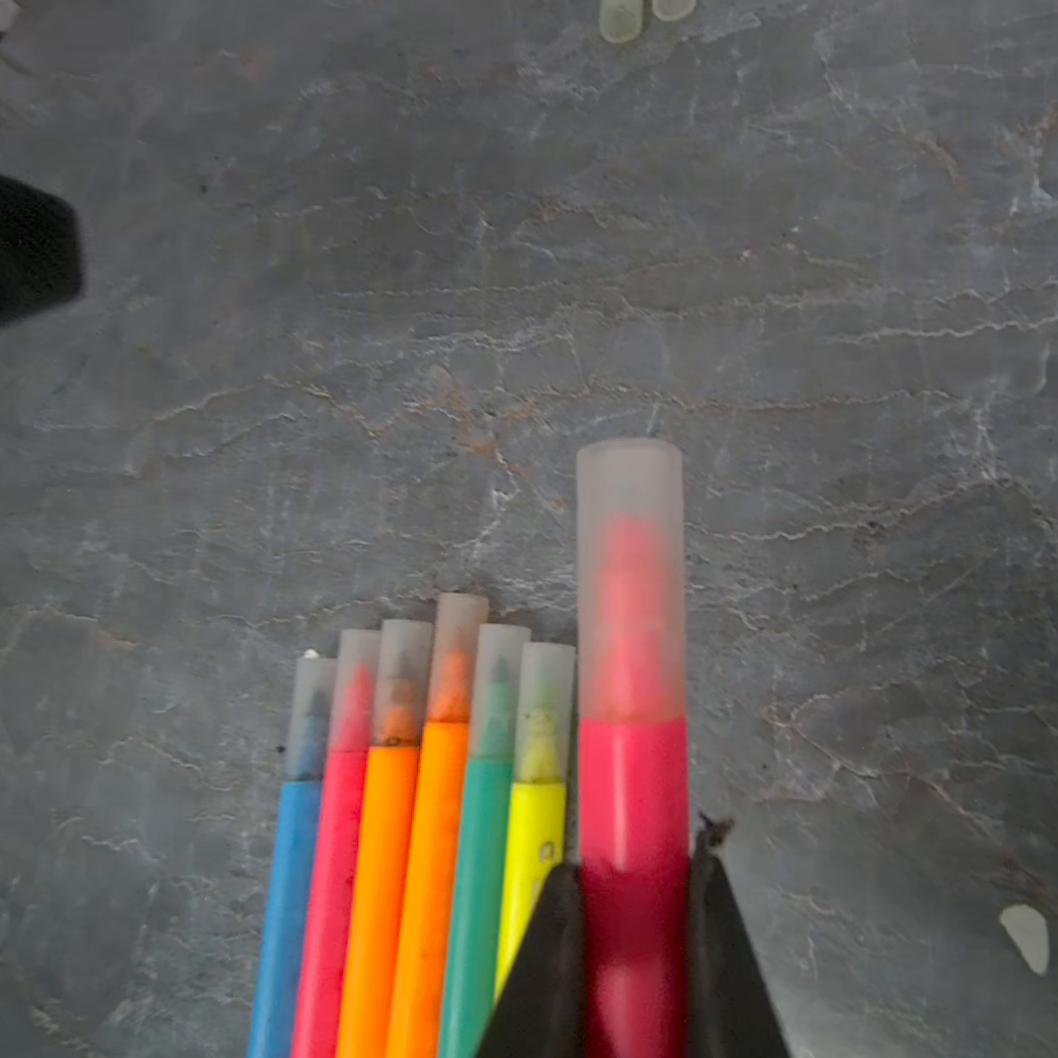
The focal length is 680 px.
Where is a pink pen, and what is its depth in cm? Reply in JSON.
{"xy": [630, 570], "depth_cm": 9.1}
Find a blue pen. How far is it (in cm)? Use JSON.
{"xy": [272, 1022], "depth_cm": 19.1}
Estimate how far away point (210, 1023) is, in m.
0.21
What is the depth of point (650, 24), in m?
0.25
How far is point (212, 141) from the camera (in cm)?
33.4
